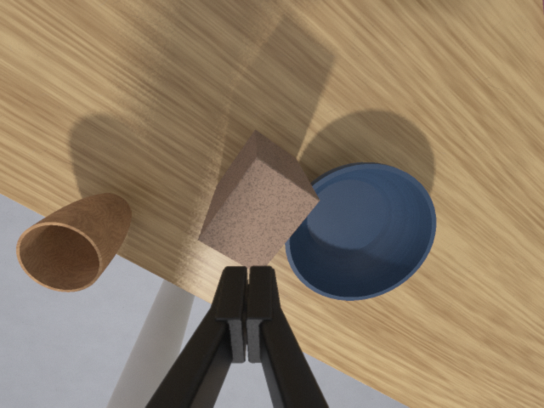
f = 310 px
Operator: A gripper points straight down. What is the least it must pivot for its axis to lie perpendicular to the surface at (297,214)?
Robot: 0°
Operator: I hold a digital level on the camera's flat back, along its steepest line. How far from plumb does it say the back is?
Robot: 68°
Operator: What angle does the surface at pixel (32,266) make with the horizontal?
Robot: 90°
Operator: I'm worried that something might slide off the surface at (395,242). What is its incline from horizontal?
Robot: 55°
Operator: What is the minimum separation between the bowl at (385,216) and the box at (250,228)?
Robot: 0.5 in
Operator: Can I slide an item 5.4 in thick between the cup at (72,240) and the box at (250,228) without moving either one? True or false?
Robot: false
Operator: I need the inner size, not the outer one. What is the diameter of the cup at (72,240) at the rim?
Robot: 2.4 in
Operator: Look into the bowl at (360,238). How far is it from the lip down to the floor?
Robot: 1.9 in
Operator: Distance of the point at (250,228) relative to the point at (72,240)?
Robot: 8.0 in
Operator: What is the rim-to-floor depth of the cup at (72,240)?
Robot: 3.6 in
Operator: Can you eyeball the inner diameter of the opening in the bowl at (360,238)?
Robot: 5.6 in
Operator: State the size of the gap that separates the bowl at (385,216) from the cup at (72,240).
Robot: 6.1 in
